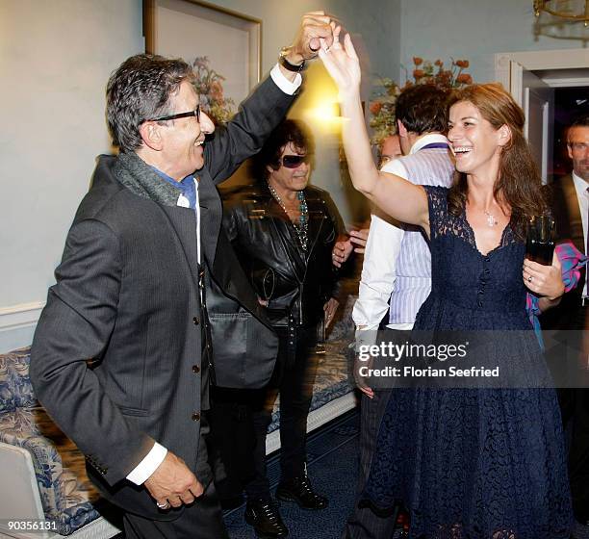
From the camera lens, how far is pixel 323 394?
13.5ft

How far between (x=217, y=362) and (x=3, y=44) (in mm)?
1962

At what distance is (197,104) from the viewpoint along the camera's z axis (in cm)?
175

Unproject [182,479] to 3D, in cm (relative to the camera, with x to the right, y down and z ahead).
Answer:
(-25, 47, 159)

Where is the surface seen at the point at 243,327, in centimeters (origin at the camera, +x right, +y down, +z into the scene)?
(-13, 15, 188)

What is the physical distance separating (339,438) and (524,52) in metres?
4.08

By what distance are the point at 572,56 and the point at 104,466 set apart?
5.98 m

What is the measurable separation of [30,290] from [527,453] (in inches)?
91.9

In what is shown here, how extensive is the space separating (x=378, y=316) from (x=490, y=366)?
0.53m

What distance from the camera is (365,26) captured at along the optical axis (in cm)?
615

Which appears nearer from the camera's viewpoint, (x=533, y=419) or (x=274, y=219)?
(x=533, y=419)

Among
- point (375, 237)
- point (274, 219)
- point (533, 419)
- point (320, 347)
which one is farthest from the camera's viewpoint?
point (320, 347)

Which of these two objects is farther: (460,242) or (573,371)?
(573,371)

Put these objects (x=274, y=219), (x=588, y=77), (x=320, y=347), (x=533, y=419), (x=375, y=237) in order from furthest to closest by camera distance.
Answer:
(x=588, y=77), (x=320, y=347), (x=274, y=219), (x=375, y=237), (x=533, y=419)

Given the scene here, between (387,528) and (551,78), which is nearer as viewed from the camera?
(387,528)

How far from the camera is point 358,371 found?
2.45m

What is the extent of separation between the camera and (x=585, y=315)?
3303 mm

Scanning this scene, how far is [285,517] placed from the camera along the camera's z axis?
3238 mm

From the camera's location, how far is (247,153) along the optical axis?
83.4 inches

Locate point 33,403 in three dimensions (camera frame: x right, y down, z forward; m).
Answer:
(-1.14, 0.59, 3.13)

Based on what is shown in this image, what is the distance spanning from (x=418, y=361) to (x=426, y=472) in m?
0.32

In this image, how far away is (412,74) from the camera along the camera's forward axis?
270 inches

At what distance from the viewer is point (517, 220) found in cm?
203
